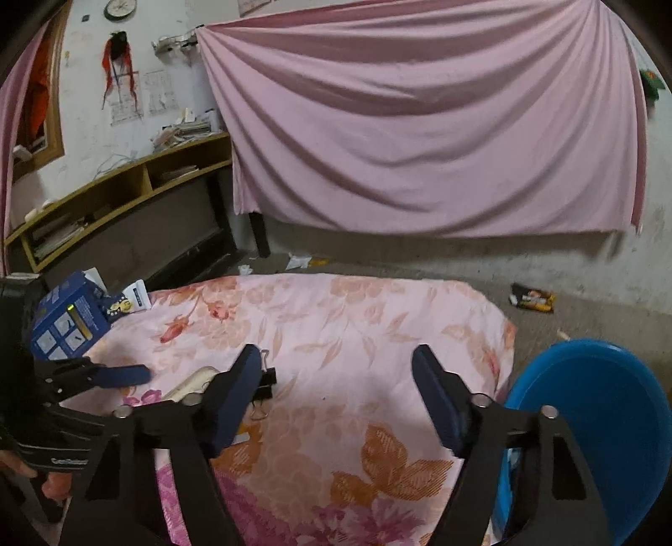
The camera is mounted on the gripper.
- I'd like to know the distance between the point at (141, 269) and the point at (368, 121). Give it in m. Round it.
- Roughly 1.19 m.
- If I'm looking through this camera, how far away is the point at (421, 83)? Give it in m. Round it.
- Roughly 0.63 m.
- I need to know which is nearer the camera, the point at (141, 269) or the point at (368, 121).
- The point at (368, 121).
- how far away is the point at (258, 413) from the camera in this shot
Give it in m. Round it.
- Roughly 0.16 m.
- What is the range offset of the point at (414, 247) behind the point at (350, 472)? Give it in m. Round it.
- Roughly 0.93 m.
